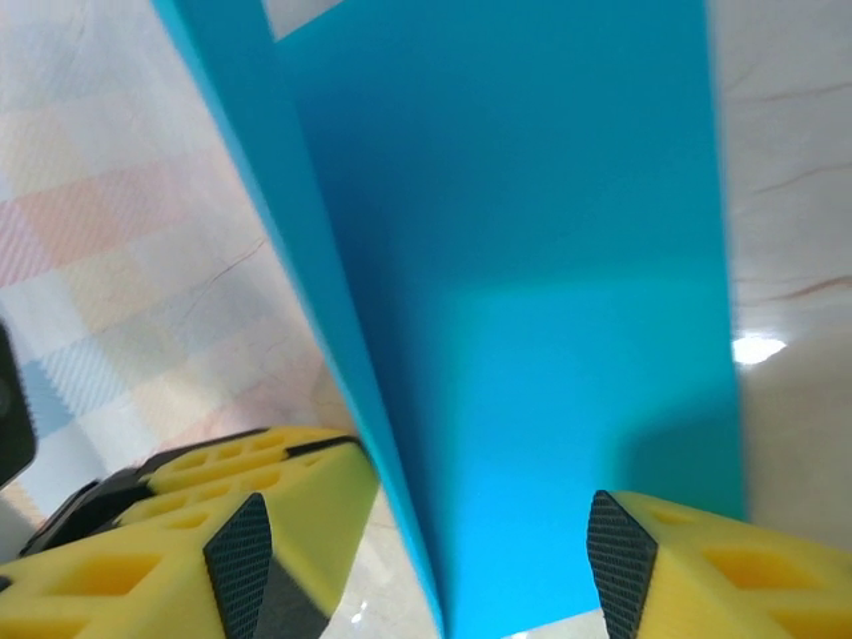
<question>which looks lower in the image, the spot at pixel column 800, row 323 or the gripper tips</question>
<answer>the gripper tips</answer>
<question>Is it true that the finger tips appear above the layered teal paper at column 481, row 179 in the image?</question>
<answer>no</answer>
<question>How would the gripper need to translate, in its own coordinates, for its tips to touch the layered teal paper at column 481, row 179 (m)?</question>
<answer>0.01 right / 0.06 up / 0.02 forward</answer>
